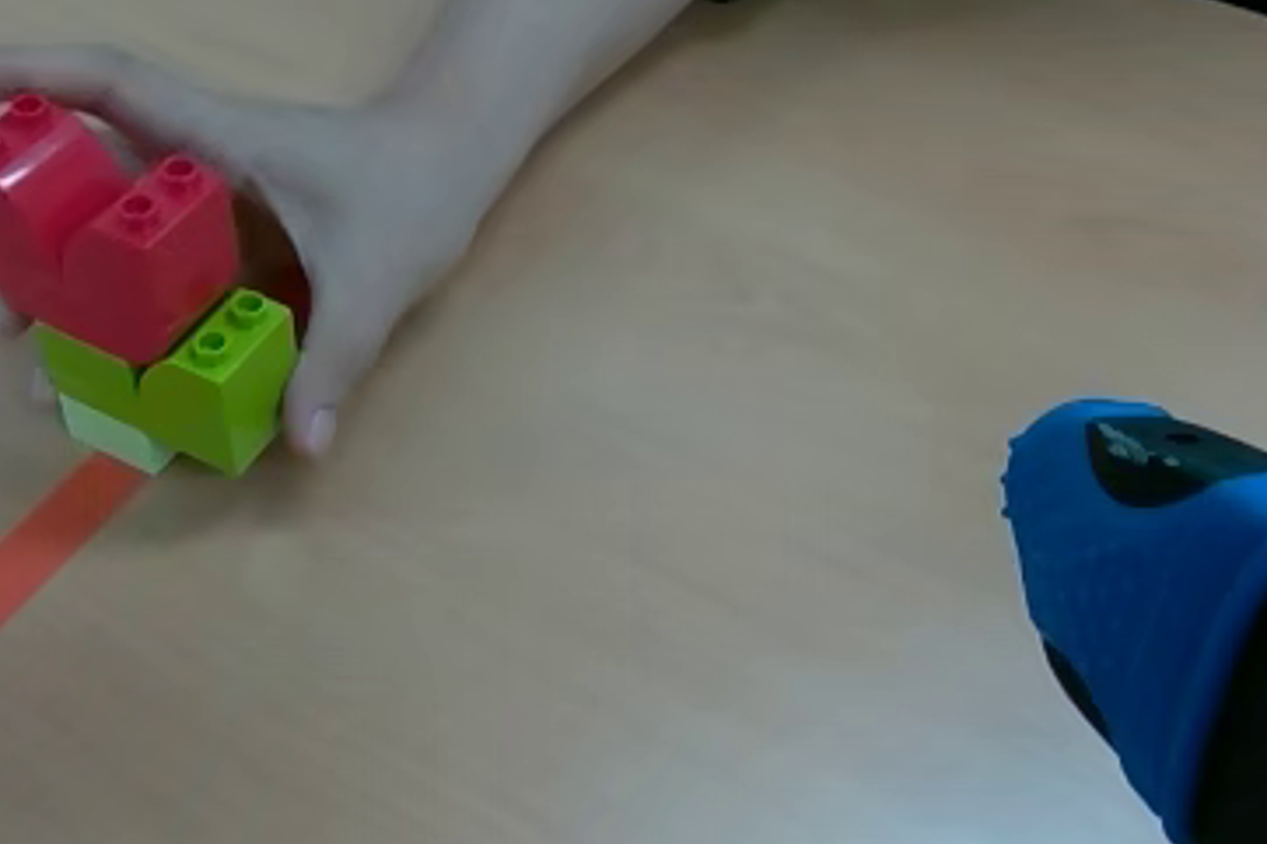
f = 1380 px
[INFO] the green brick at (215, 390) depth value: 0.361 m
[INFO] the green brick at (215, 390) est. width: 0.050 m
